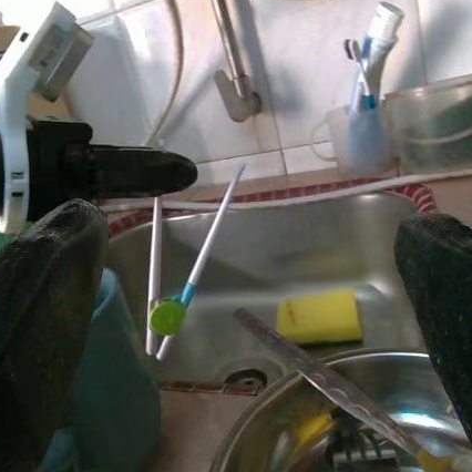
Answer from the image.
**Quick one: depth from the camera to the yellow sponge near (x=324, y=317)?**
52.5 centimeters

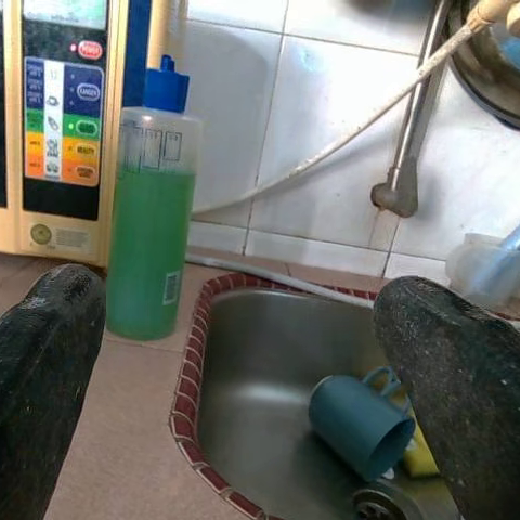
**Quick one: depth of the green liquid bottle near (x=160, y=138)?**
29.4 centimeters

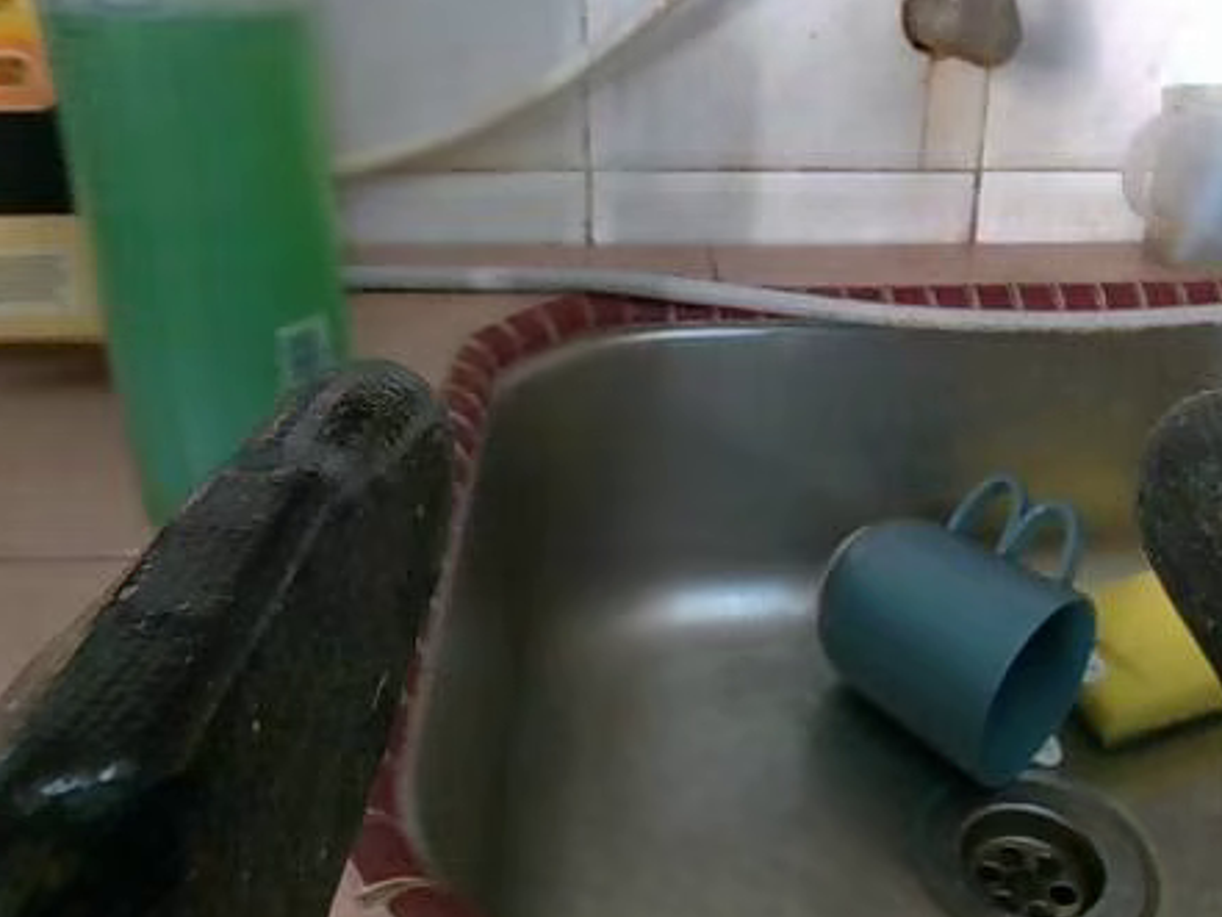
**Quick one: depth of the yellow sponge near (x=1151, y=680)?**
45.8 centimeters

